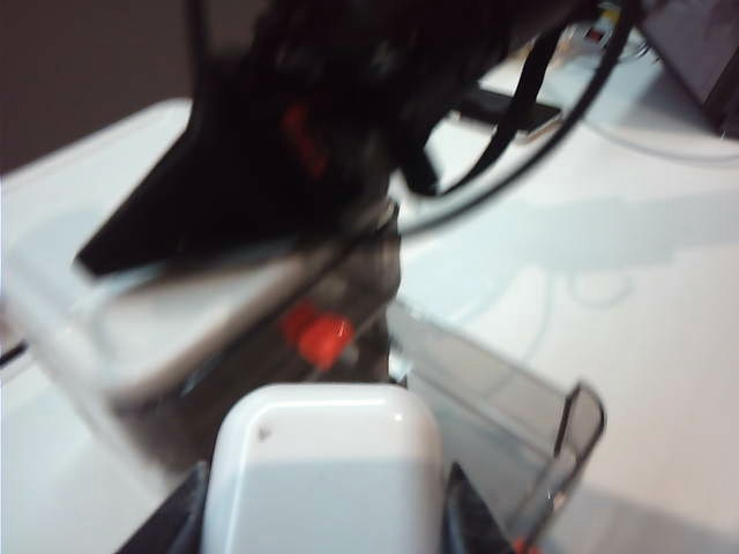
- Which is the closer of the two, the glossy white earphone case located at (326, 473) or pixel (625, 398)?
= glossy white earphone case located at (326, 473)
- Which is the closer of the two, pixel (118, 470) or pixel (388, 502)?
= pixel (388, 502)
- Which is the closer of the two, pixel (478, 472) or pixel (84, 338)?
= pixel (84, 338)
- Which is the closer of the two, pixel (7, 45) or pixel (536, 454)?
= pixel (536, 454)
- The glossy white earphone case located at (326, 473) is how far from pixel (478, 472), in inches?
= 8.5
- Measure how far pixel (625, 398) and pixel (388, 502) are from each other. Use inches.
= 10.4
